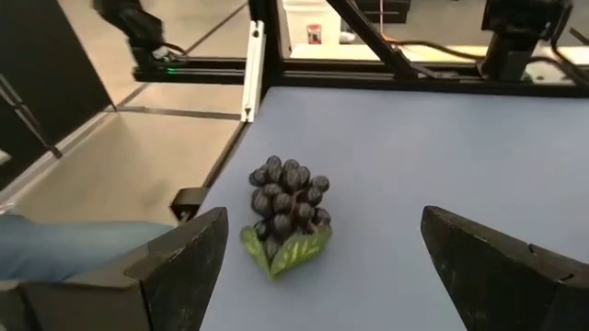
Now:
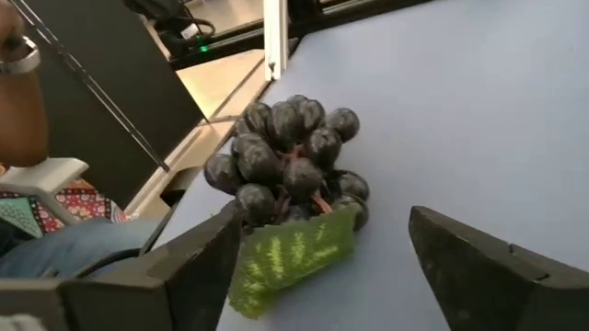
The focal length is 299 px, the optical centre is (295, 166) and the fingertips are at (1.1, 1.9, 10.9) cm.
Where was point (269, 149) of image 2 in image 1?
[288, 195]
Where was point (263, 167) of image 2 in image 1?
[287, 206]
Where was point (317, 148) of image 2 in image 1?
[311, 197]
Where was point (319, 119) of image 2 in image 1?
[309, 179]
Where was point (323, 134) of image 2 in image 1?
[314, 190]
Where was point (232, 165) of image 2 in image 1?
[269, 202]
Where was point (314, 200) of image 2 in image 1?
[309, 224]
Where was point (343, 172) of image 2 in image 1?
[319, 209]
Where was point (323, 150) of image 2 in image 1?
[314, 199]
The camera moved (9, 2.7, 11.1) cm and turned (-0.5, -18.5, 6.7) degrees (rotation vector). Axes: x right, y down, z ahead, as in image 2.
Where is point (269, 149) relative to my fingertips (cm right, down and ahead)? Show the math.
Match in image 1: (288, 195)
Lens distortion: small
With the camera's turn undone = (288, 195) rotated by (0.5, 18.5, -6.7) degrees = (391, 188)
Disparity in x = 391 − 269 = 122 px
Pixels from centre = 391 − 295 = 96 px
Depth = (focal length × move right − pixels from centre × move ahead) ÷ disparity = (299 × 9 − 96 × 11.1) ÷ 122 = (2691 − 1065.6) ÷ 122 = 1625.4 ÷ 122 = 13.3 cm
Right of the camera = (x − centre x) × depth ÷ focal length = (269 − 295) × 13.3 ÷ 299 = -1.2 cm
Down from the camera = (y − centre y) × depth ÷ focal length = (149 − 166) × 13.3 ÷ 299 = -0.8 cm
From the fingertips = (right, down, depth) − fingertips = (-1.2, -0.8, 13.3) − (1.1, 1.9, 10.9) = (-2.3, -2.7, 2.4) cm
Between the fingers? no
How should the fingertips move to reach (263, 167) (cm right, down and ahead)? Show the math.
Match in image 1: (287, 206)
Lens distortion: small
With the camera's turn undone = (287, 206) rotated by (0.5, 18.5, -6.7) degrees = (391, 200)
Disparity in x = 391 − 263 = 128 px
Pixels from centre = 391 − 295 = 96 px
Depth = (focal length × move right − pixels from centre × move ahead) ÷ disparity = (299 × 9 − 96 × 11.1) ÷ 128 = (2691 − 1065.6) ÷ 128 = 1625.4 ÷ 128 = 12.7 cm
Right of the camera = (x − centre x) × depth ÷ focal length = (263 − 295) × 12.7 ÷ 299 = -1.4 cm
Down from the camera = (y − centre y) × depth ÷ focal length = (167 − 166) × 12.7 ÷ 299 = 0.0 cm
From the fingertips = (right, down, depth) − fingertips = (-1.4, 0.0, 12.7) − (1.1, 1.9, 10.9) = (-2.5, -1.9, 1.8) cm
Between the fingers? no
